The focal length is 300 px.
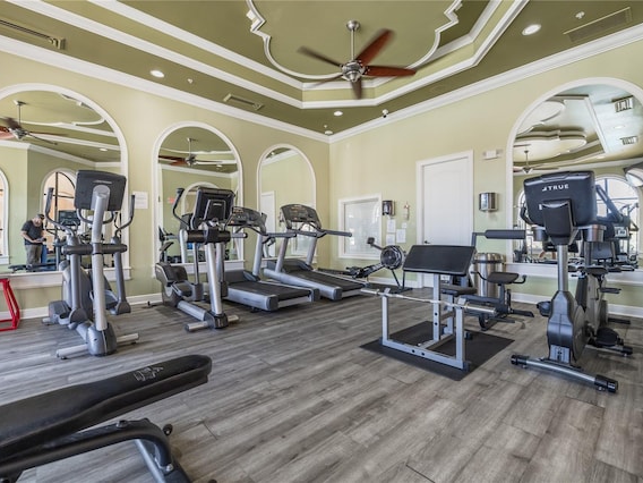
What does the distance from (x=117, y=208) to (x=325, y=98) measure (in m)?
4.42

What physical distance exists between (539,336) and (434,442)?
7.76 feet

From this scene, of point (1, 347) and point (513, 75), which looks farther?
point (513, 75)

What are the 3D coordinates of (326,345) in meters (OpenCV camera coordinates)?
(0.05, 1.03, 3.03)

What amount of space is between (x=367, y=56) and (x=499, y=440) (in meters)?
4.27

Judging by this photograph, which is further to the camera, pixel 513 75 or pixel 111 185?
pixel 513 75

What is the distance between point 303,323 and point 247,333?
2.33 feet

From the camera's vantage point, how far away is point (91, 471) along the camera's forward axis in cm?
144

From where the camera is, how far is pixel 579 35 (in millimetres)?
4016

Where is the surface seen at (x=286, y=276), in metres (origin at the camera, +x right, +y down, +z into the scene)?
(-0.60, 0.60, 5.33)

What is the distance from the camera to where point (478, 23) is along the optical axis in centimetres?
420

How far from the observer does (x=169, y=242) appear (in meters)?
5.53

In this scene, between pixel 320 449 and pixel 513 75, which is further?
pixel 513 75

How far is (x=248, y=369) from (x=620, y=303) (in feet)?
15.9

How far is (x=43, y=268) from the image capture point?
4.41 metres

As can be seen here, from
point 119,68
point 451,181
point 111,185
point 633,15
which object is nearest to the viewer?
point 111,185

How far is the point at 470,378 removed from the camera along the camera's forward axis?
2297 mm

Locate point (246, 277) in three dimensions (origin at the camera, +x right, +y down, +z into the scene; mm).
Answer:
(-1327, 631, 5402)

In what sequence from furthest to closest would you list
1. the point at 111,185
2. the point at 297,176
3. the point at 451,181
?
1. the point at 297,176
2. the point at 451,181
3. the point at 111,185

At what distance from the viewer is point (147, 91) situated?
5.19 meters

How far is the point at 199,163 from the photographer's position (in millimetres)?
6425

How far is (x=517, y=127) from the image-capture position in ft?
16.0

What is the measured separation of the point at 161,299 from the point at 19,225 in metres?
2.19
